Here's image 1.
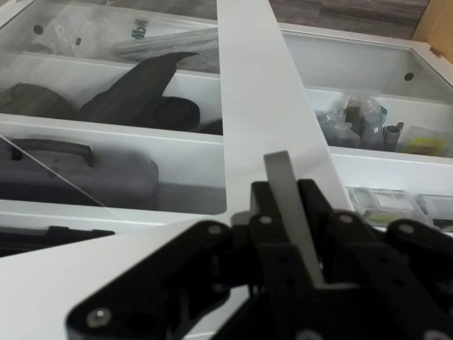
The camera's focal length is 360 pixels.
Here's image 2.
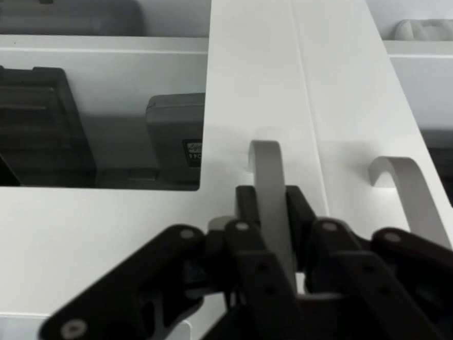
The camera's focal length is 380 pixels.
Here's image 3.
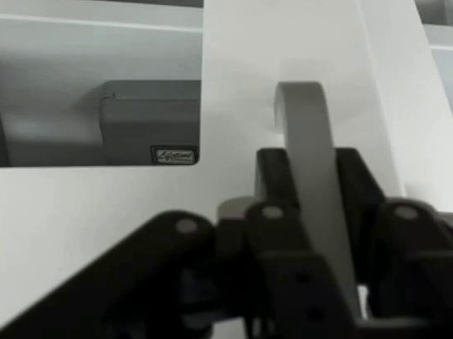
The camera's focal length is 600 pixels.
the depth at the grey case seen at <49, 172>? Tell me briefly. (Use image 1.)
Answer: Roughly 604 mm.
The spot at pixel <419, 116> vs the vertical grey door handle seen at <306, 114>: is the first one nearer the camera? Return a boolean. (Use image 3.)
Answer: false
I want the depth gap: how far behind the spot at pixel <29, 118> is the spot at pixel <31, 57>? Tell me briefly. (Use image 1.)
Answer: 173 mm more distance.
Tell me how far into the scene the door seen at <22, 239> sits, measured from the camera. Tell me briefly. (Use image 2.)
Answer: It's 173 mm away.
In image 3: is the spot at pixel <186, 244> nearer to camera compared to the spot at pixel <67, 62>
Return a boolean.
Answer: true
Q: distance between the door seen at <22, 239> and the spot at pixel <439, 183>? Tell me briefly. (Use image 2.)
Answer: That's roughly 216 mm.
